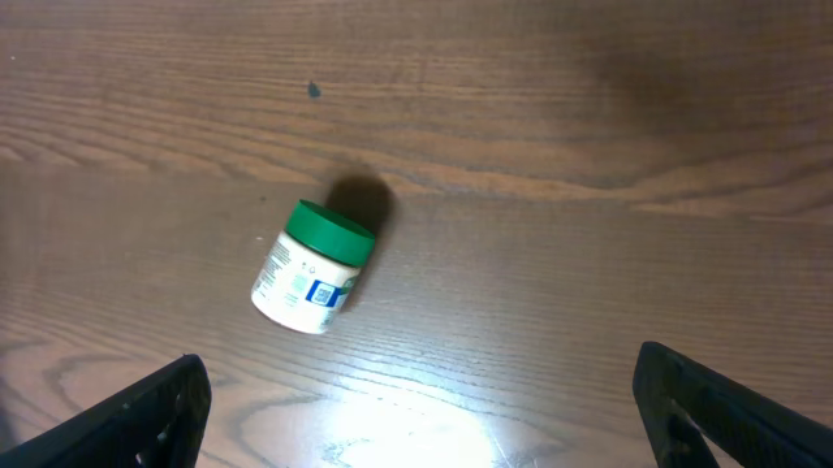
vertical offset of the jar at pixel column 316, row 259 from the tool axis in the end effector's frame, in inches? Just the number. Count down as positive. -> 2.7
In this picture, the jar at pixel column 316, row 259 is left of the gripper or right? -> left
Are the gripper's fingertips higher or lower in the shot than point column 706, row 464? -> higher
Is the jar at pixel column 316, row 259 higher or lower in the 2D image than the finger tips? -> higher
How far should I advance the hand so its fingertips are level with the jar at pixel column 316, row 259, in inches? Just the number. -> 7.3
